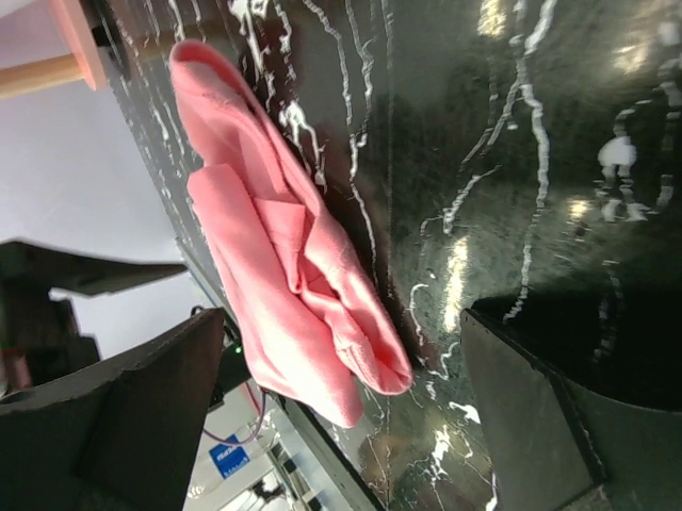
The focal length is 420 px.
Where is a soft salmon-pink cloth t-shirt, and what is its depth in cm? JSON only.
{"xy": [315, 325], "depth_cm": 22.0}
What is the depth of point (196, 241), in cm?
60.7
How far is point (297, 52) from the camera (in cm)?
15.9
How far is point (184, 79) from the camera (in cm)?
19.9
